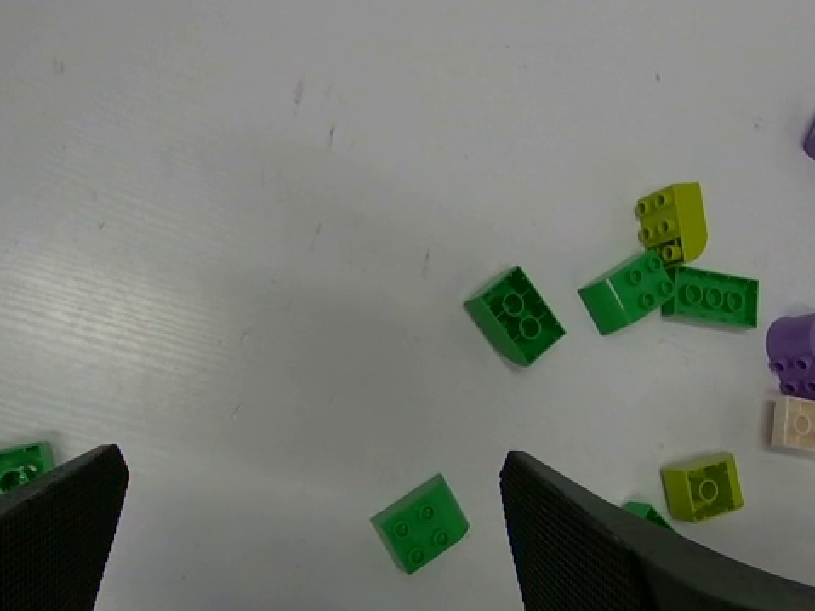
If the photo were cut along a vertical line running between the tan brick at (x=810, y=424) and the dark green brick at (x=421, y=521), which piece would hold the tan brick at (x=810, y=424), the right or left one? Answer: right
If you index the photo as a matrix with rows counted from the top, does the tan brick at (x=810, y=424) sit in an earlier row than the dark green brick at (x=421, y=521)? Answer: yes
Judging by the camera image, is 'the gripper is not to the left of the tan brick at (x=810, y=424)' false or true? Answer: false
